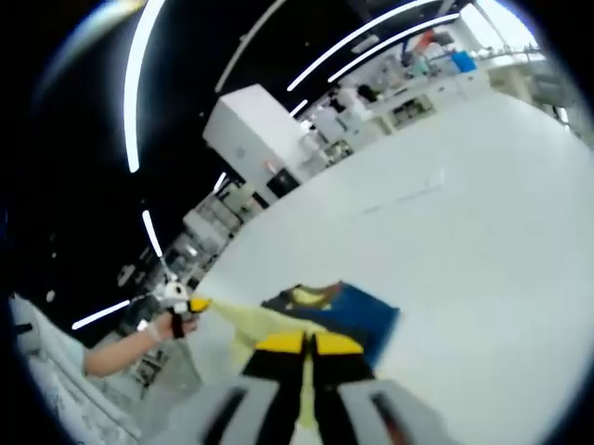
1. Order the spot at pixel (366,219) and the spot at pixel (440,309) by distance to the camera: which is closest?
The spot at pixel (440,309).
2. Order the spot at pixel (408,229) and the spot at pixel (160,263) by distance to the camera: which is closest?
The spot at pixel (408,229).
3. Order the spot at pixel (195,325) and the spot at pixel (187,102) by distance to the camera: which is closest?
The spot at pixel (195,325).
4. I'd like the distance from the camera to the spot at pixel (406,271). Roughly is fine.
10 inches.
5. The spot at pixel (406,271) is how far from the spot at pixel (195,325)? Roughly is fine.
19 inches.
